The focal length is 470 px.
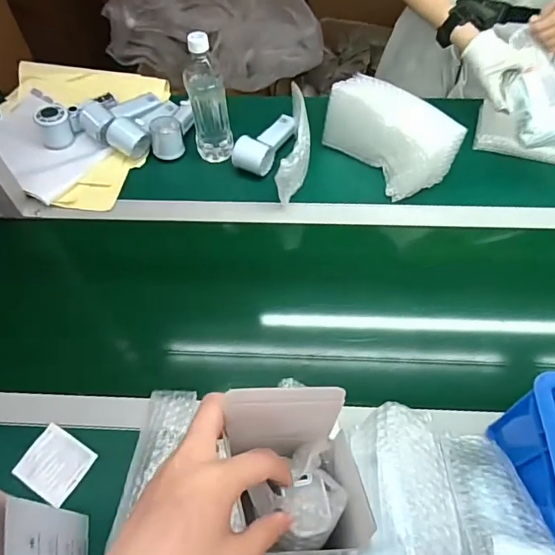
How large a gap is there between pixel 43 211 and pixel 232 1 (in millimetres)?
1100

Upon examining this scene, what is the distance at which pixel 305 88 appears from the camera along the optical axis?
1.76 meters

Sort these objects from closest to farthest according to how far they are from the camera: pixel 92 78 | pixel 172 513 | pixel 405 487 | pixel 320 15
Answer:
pixel 172 513, pixel 405 487, pixel 92 78, pixel 320 15

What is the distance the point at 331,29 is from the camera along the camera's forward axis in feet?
5.67

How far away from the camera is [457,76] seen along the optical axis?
3.021 feet

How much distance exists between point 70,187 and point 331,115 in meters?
0.47

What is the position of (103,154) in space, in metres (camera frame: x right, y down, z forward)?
(-0.317, -0.224, 0.853)

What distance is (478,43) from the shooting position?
74.4 centimetres

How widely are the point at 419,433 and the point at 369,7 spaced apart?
1667mm

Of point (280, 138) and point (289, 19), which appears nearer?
point (280, 138)

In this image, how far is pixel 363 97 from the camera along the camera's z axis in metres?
0.76

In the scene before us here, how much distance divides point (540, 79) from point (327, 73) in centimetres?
106.9

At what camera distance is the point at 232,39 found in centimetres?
157.9

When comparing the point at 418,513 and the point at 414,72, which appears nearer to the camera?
the point at 418,513

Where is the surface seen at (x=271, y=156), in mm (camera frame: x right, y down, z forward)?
(-10, -210, 815)

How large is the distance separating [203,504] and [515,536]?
300mm

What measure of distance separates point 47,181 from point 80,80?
24.8cm

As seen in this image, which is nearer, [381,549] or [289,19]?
[381,549]

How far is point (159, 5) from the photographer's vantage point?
4.671 feet

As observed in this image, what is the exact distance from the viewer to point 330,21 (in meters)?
1.71

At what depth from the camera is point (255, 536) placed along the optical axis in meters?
0.26

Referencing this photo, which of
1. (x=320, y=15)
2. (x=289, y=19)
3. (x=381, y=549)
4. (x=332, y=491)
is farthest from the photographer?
(x=320, y=15)

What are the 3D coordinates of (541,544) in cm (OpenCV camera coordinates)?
(21.5, 21.8, 38.3)
